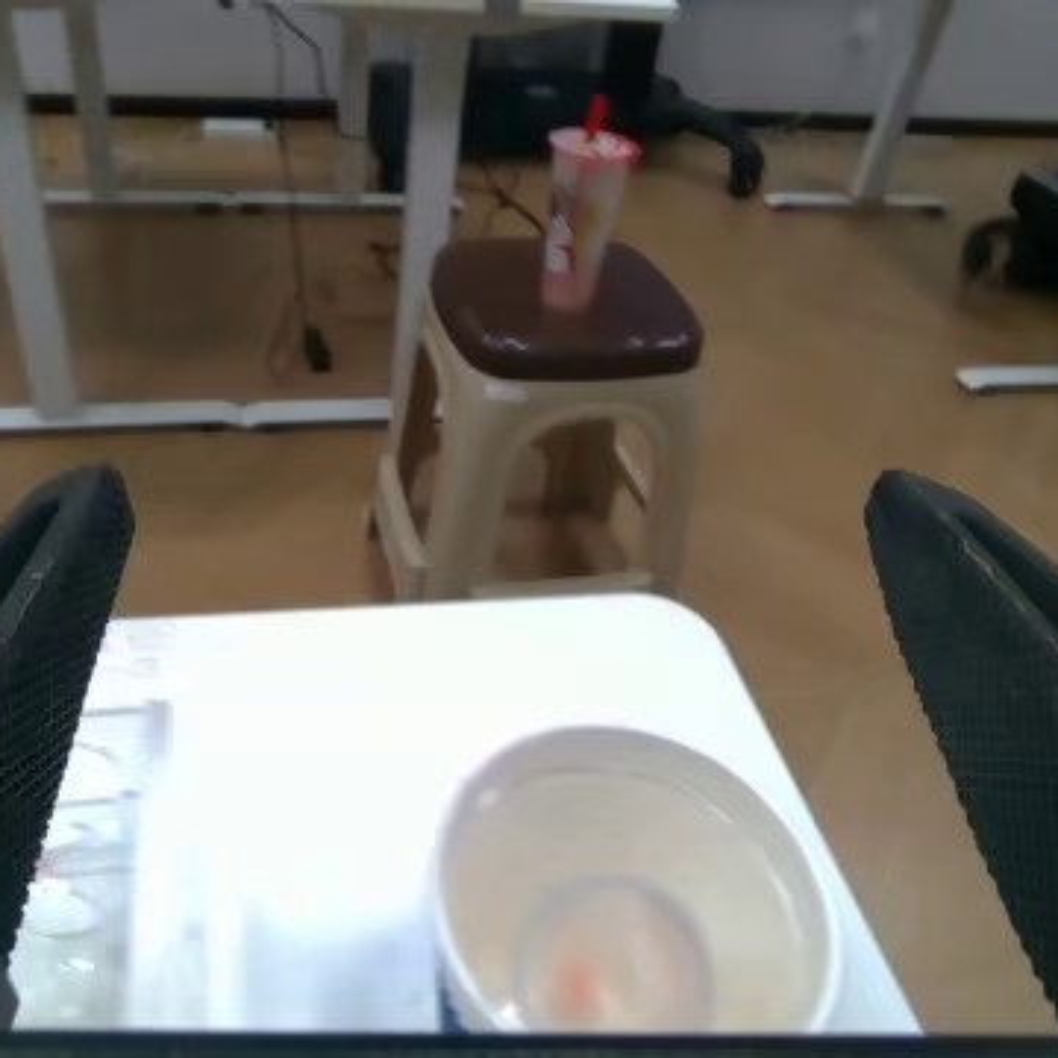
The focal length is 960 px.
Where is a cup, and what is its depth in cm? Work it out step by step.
Pixel: (595, 160)
Endpoints: (584, 305), (595, 135)
Size in the image = sqrt((595 - 584)**2 + (305 - 135)**2) = 170 px
Actual size ~ 17.8 cm
Depth = focal length * actual size / size in the image = 960 * 17.8 / 170 = 100.5 cm
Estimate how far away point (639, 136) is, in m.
2.85
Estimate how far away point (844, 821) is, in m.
1.15
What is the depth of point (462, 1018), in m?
0.18
